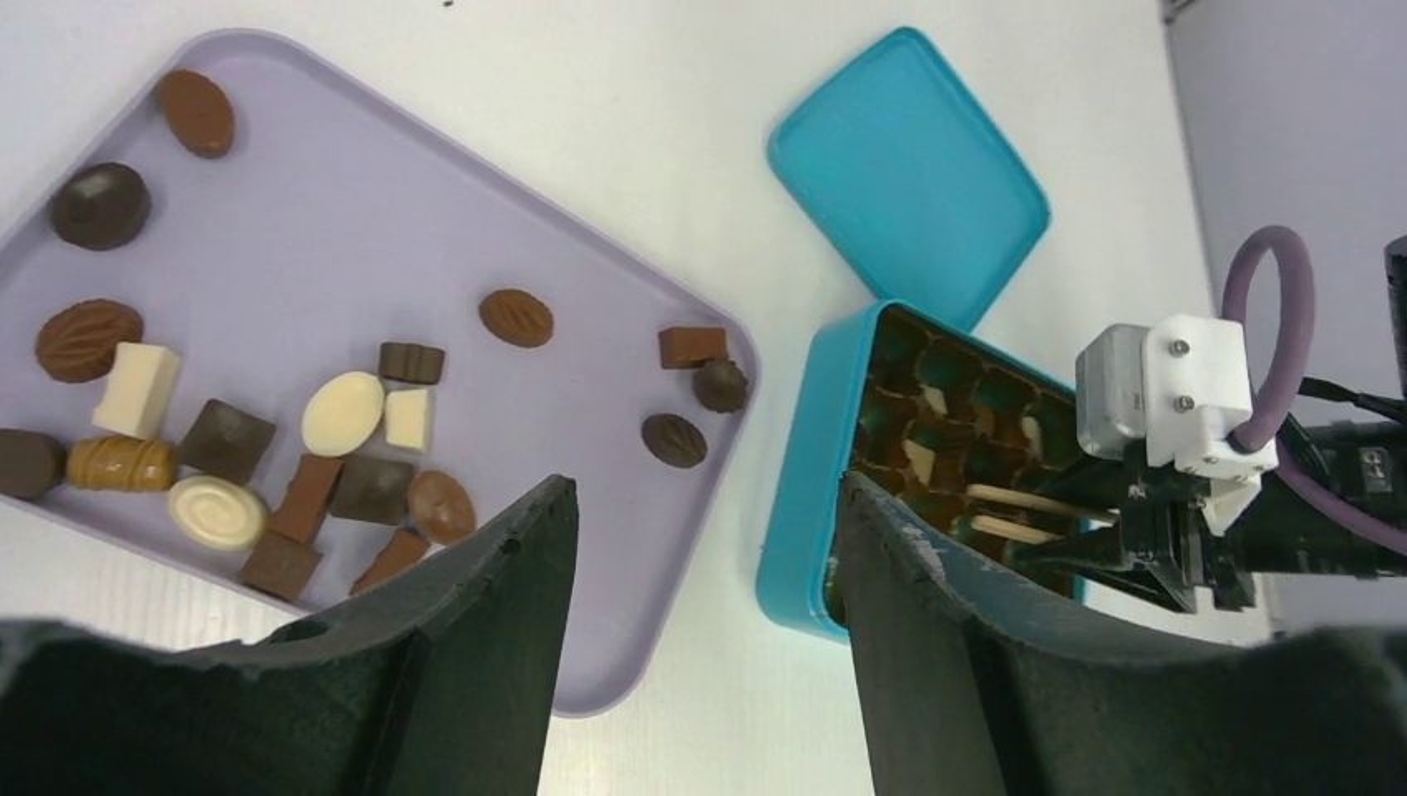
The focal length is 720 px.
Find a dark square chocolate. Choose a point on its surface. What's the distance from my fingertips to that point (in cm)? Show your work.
Where the fingertips would meet: pixel (705, 490), depth ≈ 14.9 cm
Dark square chocolate: pixel (226, 440), depth ≈ 27.7 cm
Forward = object depth - fingertip depth = 27.7 - 14.9 = 12.8 cm
Right of the fingertips ≈ -18.8 cm
Down from the fingertips ≈ -0.3 cm
Distance = sqrt(forward^2 + right^2 + down^2) = sqrt(12.8^2 + (-18.8)^2 + (-0.3)^2) = 22.7 cm
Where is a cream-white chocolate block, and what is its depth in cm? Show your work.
Position in the image: (130, 413)
Edges: (121, 433), (153, 346)
Apparent size = sqrt((153 - 121)^2 + (433 - 346)^2) = 93 px
Physical size ≈ 3.4 cm
Depth = focal length * physical size / apparent size = 720 * 3.4 / 93 = 26.3 cm
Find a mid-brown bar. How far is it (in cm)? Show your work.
Position in the image: (301, 514)
Edges: (289, 535), (327, 458)
Apparent size = sqrt((327 - 289)^2 + (535 - 458)^2) = 86 px
Physical size ≈ 3.3 cm
Depth = focal length * physical size / apparent size = 720 * 3.3 / 86 = 27.6 cm
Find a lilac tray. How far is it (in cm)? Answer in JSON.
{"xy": [329, 244], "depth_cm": 32.3}
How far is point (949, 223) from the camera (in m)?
0.501
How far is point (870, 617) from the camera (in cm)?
11.5
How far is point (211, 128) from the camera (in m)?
0.298
